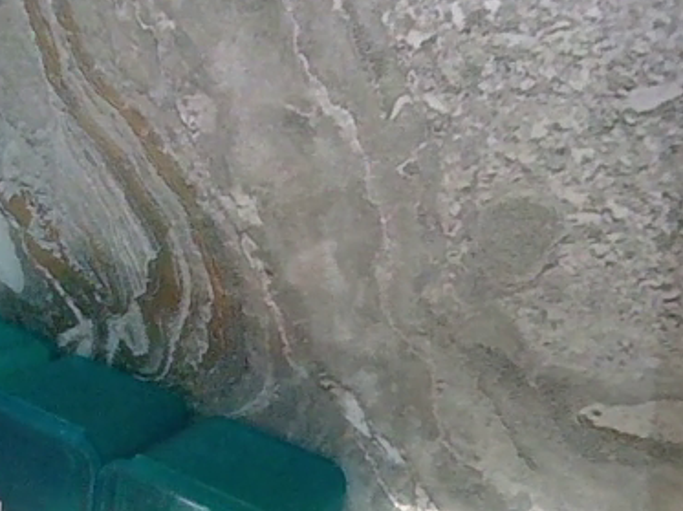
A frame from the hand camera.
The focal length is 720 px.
What is the depth value of the surface at column 46, row 222, in inches?
Answer: 5.0 inches
farther from camera: the surface at column 75, row 217 than the surface at column 409, row 101? Return a boolean.
Answer: True
How far are the surface at column 46, row 222 and the surface at column 409, row 101 from each other, in inches?
Answer: 2.7 inches
Determine whether the surface at column 616, row 286 is located at a distance greater than 2 inches from the camera. Return a boolean.
Answer: True
how far away is the surface at column 88, row 378 from the camera in this shot
Use inches.
Answer: 4.6 inches
